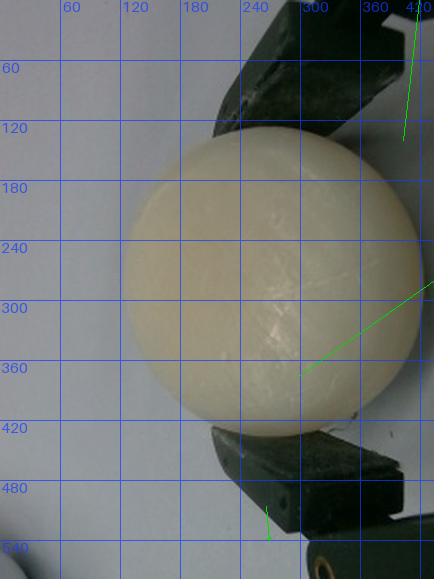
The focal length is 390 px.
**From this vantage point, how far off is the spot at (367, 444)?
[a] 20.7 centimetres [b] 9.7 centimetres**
[b]

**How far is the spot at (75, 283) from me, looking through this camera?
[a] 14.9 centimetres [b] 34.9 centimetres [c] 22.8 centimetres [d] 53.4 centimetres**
[a]

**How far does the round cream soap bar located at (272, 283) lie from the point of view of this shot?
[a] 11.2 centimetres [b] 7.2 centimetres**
[b]

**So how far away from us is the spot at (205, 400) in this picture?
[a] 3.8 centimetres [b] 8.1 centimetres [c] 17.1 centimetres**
[b]

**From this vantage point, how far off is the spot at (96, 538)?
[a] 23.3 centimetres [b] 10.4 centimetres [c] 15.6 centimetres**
[c]

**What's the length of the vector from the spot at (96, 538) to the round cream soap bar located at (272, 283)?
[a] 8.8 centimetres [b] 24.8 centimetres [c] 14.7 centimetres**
[c]

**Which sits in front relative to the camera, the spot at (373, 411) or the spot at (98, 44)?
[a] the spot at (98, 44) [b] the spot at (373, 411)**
[b]

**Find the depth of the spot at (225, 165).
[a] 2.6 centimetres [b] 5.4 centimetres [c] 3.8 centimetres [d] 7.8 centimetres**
[d]

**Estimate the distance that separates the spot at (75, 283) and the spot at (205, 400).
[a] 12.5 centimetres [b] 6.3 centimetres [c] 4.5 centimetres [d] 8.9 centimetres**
[d]

